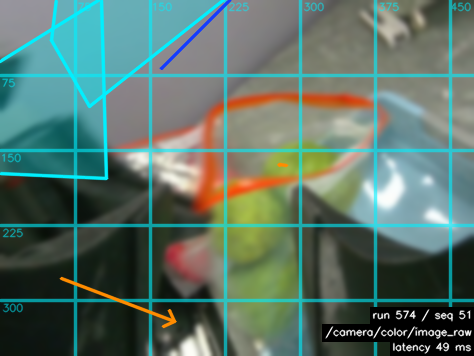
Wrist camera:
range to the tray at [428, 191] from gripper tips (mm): 336
